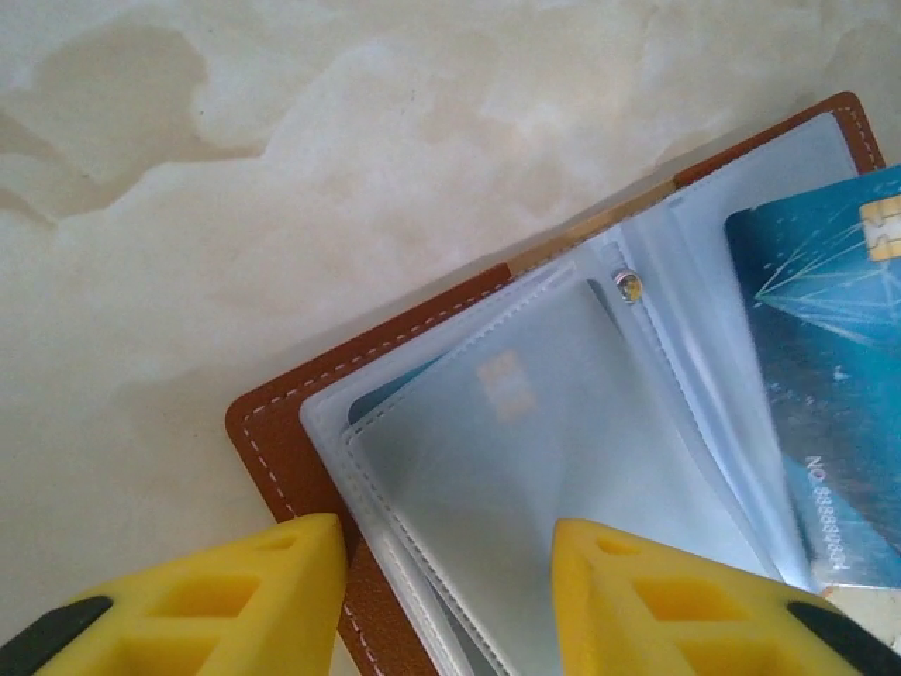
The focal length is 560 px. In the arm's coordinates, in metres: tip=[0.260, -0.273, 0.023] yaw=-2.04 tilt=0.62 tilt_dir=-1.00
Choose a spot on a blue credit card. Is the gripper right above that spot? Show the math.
Blue credit card: pixel (814, 254)
Spot straight below the gripper: (445, 544)
Error right in the picture ≈ 0.069 m
Error up in the picture ≈ 0.053 m
Picture right, in the arm's axes = (cos(yaw), sin(yaw)) = (cos(-2.04), sin(-2.04)) = (-0.452, -0.892)
Picture up, in the arm's axes = (-sin(yaw), cos(yaw)) = (0.892, -0.452)
Move = error right × picture right + error up × picture up = 0.069 × (-0.452, -0.892) + 0.053 × (0.892, -0.452) = (0.016, -0.086) m
Goal = tip + move = (0.260, -0.273) + (0.016, -0.086) = (0.276, -0.359) m
Length of the move = √(0.016² + (-0.086)²) = 0.087 m
Lined up (within 0.02 m)? 0.087 ≥ 0.02, so no
